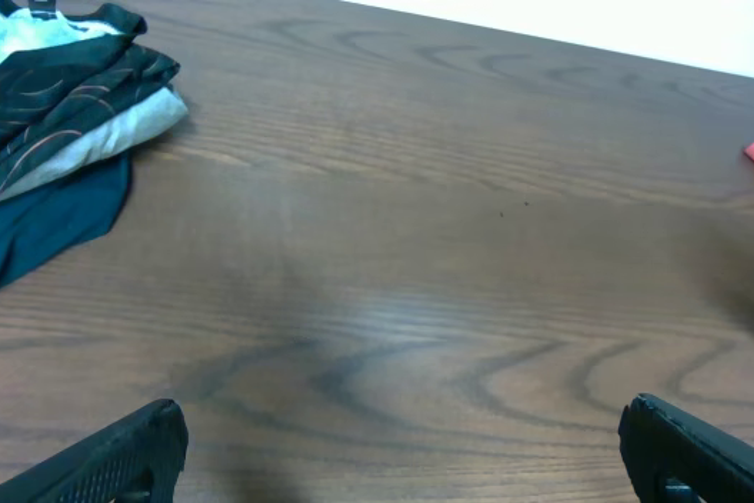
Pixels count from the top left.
Taken left-right from the claw, the black fabric located at <12, 236> is located 0.276 m left.
Measured from the camera, the black fabric located at <12, 236> is 0.322 m away.
